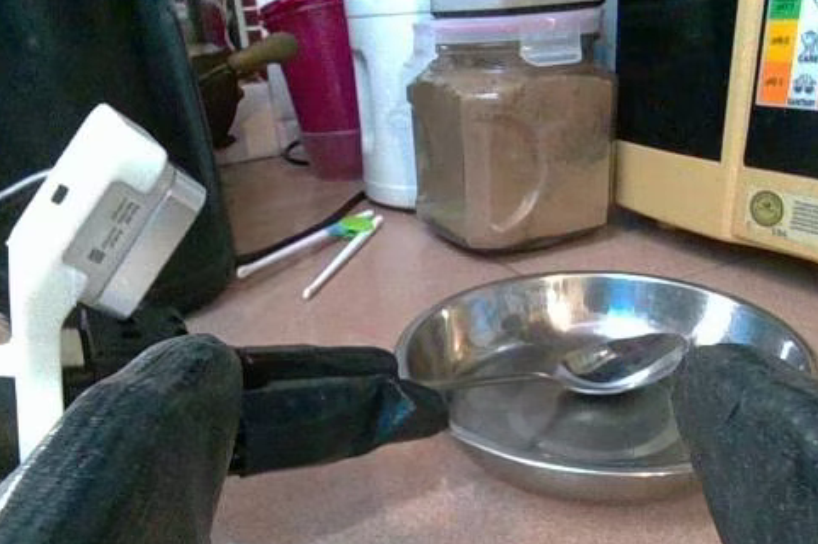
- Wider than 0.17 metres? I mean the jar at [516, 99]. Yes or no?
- no
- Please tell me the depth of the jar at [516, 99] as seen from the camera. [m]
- 0.394 metres
